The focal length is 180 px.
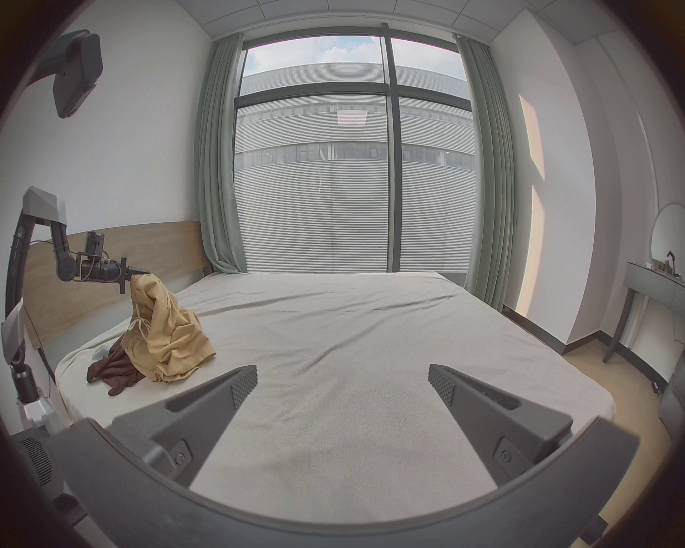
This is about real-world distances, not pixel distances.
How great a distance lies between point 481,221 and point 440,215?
0.348m

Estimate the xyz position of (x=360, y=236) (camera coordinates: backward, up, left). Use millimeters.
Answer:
(-1568, 330, -160)

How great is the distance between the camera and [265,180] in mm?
1436

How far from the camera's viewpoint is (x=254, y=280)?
1.281 m

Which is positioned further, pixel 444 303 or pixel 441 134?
pixel 441 134

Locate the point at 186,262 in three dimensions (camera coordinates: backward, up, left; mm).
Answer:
(-1154, 97, 1190)

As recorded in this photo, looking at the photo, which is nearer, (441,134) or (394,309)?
(394,309)

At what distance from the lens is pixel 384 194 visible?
1.481 m

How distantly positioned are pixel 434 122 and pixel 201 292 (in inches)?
88.63

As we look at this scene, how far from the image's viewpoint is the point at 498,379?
0.359 m

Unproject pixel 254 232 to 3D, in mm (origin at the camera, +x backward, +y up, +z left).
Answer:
(-1538, 377, 782)

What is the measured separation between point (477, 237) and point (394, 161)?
923mm

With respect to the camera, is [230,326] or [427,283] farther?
[427,283]

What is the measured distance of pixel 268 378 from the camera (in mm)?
438

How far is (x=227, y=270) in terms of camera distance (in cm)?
142.2

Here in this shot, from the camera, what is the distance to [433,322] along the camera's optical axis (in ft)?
2.300

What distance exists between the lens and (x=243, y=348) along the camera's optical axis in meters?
0.551

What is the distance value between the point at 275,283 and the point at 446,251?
1.406 m

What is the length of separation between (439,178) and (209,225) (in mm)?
1935

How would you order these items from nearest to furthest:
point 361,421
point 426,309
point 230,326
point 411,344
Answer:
point 361,421
point 411,344
point 230,326
point 426,309

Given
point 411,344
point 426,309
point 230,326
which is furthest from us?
point 426,309

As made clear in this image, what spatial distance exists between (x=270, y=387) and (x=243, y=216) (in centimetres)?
152.7

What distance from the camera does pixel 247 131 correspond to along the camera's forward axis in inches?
51.73
